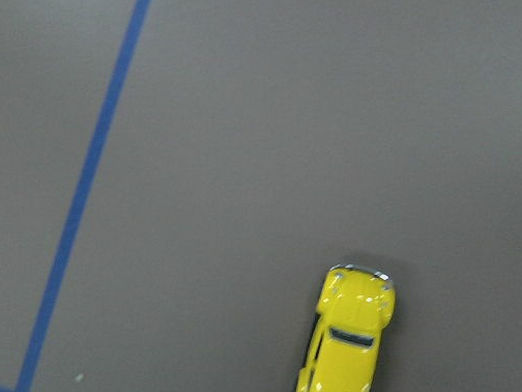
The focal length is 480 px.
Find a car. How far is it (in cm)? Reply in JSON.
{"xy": [357, 296], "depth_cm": 29.7}
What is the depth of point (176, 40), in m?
0.31
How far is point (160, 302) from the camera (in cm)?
31.4
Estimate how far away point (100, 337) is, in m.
0.31
